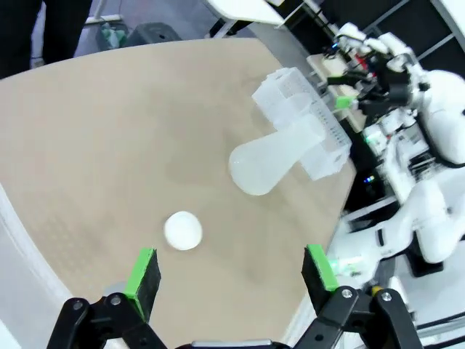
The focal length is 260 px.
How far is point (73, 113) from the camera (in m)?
0.320
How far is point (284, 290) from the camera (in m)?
0.432
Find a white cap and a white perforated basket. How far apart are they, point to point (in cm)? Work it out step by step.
White cap: at (183, 228), depth ≈ 35.4 cm
White perforated basket: at (278, 101), depth ≈ 59.5 cm
Offset across the image ≈ 30.8 cm
Depth offset = 59.5 - 35.4 = 24.1 cm
Straight-line distance = sqrt(offset across the image^2 + depth offset^2) = sqrt(30.8^2 + 24.1^2) = 39.1 cm
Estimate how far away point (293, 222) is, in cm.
52.8
